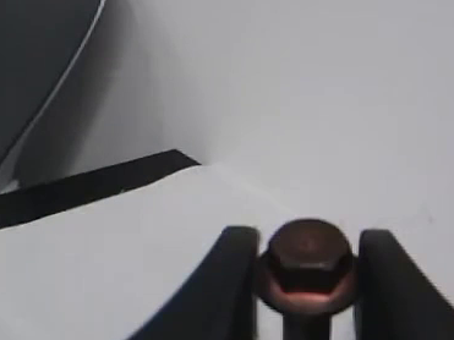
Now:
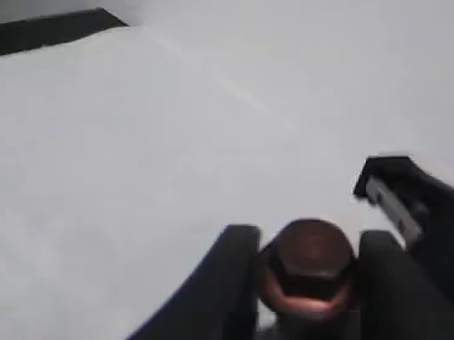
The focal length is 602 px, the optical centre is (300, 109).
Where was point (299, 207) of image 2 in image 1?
out of view
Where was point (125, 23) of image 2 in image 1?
[198, 162]
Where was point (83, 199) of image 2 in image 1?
out of view
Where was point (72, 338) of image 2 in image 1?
out of view
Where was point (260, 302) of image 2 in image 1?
moved
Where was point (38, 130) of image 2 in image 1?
[115, 277]
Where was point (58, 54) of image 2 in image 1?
[134, 198]
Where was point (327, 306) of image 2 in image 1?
moved
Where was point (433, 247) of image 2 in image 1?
moved
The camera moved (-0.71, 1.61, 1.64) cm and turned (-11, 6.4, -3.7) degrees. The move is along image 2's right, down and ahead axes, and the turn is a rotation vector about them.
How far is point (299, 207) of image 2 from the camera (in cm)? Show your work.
Same point in image 1: out of view, so can't triangulate
Depth ≈ 61.6 cm
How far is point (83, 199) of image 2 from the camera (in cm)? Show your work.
Same point in image 1: out of view, so can't triangulate
Depth ≈ 50.5 cm
